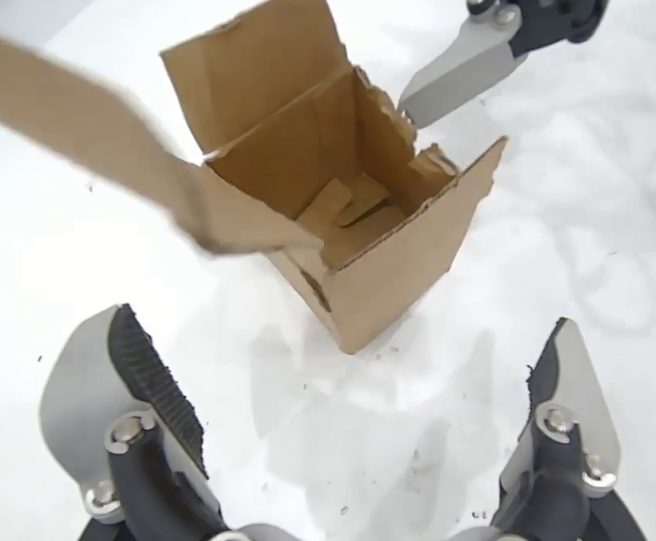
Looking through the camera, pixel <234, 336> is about 21.6 centimeters away.
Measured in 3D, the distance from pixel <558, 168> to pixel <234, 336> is 22.1 centimeters.
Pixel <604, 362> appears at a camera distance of 18.7 centimeters.
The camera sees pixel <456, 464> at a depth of 17.8 centimeters.
